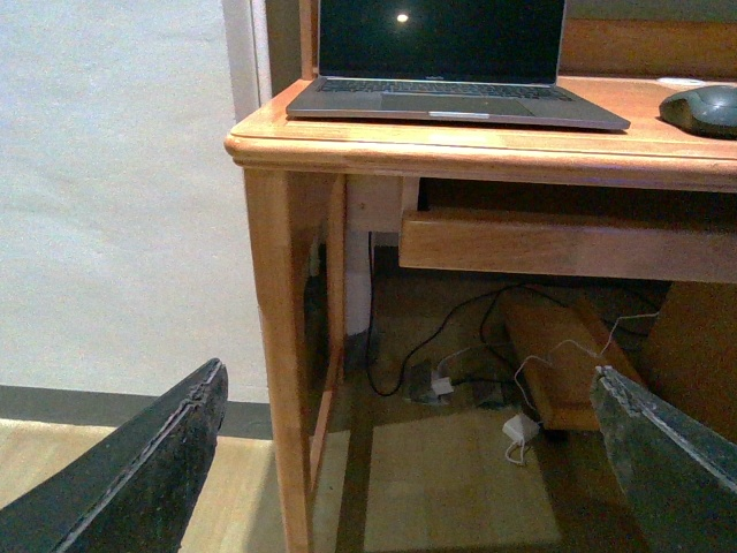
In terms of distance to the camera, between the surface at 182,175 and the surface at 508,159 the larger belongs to the surface at 182,175.
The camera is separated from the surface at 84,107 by 24.6 in.
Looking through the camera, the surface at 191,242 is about 28.7 in away.
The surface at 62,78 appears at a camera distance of 23.8 in.
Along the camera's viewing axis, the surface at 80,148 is 25.7 in out.
